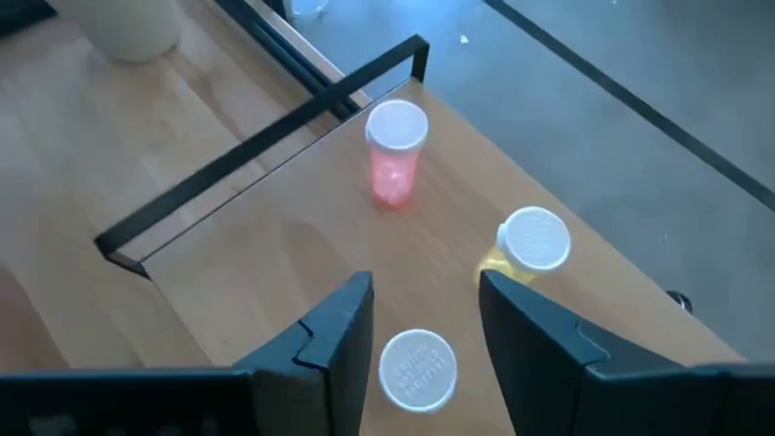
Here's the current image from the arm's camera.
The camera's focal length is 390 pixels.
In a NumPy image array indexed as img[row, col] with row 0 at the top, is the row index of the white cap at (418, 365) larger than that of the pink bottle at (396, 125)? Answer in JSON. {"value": "yes"}
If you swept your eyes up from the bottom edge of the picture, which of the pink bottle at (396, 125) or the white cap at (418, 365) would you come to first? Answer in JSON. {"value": "the white cap"}
